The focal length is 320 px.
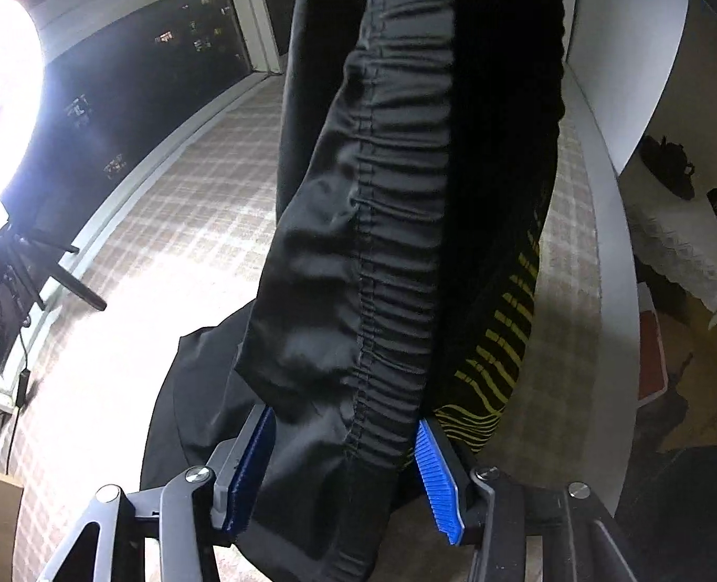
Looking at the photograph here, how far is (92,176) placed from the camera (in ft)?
1.23

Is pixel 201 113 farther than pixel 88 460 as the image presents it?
Yes

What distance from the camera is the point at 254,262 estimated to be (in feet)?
1.08

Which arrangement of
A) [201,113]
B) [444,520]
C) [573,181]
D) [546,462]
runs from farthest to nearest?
[201,113]
[573,181]
[546,462]
[444,520]

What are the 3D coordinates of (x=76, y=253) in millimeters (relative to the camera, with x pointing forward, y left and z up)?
(371, 445, 75)

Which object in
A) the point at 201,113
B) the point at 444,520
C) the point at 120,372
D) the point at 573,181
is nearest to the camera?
the point at 444,520

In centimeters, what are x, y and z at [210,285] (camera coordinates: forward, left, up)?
(32.1, 15.6, 0.9)

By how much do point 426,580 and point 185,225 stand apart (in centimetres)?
46.3

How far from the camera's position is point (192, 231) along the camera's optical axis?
369 millimetres

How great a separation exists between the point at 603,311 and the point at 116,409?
52.3cm

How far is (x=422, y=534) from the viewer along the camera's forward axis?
18.8 cm

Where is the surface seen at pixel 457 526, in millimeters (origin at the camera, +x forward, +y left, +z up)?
(57, -24, -53)

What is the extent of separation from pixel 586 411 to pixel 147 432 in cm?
40.8

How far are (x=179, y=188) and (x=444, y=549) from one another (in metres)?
0.55

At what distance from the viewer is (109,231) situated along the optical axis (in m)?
0.40

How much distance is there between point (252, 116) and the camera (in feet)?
1.70

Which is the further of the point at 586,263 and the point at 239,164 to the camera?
the point at 239,164

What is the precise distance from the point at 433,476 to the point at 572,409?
0.738 ft

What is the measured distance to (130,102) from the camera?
0.38 metres

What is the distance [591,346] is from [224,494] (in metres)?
0.32

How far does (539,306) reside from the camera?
10.99 inches

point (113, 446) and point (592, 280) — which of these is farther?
point (592, 280)

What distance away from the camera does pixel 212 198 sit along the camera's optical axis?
1.309 ft
